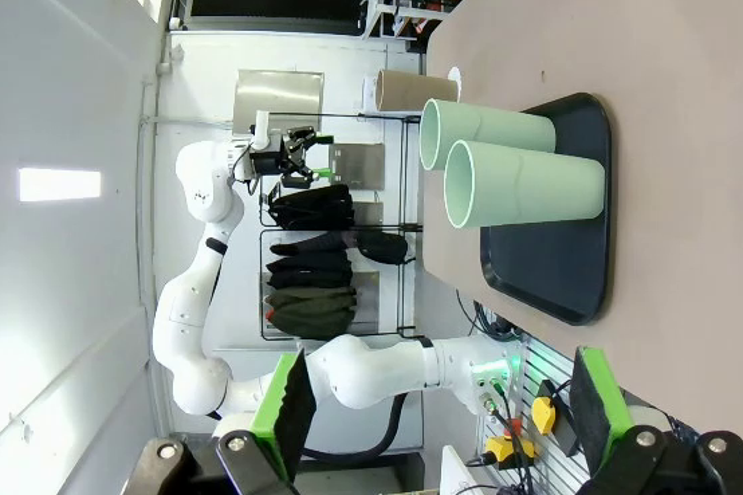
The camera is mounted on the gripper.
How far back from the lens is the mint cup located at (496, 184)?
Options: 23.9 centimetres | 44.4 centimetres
44.4 centimetres

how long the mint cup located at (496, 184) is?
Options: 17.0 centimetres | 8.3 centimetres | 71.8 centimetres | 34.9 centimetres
17.0 centimetres

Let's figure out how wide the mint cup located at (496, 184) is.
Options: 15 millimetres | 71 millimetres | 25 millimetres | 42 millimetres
71 millimetres

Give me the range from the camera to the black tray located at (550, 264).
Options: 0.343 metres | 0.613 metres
0.613 metres

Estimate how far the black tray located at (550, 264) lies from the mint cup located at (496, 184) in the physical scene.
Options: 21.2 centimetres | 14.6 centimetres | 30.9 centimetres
21.2 centimetres

